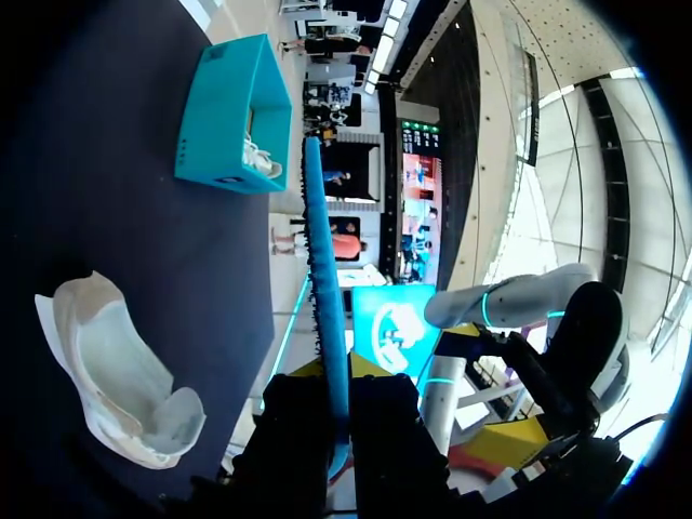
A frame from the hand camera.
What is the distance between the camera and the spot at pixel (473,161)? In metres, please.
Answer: The depth is 5.042m.
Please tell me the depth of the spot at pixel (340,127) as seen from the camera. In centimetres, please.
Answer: Looks like 674.4cm.
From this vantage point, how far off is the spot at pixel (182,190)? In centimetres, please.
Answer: Around 32.8cm.
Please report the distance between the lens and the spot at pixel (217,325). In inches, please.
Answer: Its depth is about 19.2in.
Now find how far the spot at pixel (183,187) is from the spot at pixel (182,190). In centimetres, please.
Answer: The distance is about 0.7cm.
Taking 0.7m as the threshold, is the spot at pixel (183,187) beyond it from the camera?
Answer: No.
